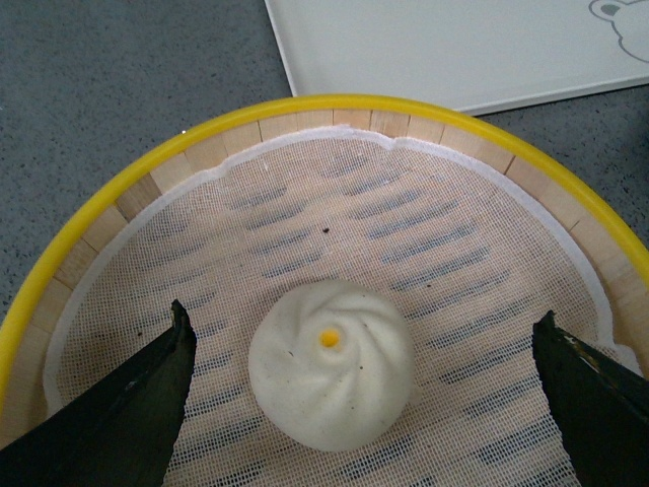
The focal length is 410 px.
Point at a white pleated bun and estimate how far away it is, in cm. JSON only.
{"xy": [332, 364], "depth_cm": 12.2}
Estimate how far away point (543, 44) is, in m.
0.309
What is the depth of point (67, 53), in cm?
31.5
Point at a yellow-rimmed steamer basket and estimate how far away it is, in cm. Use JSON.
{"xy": [122, 178], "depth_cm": 15.8}
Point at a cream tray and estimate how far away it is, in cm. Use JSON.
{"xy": [456, 50], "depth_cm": 30.6}
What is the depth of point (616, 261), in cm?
14.6
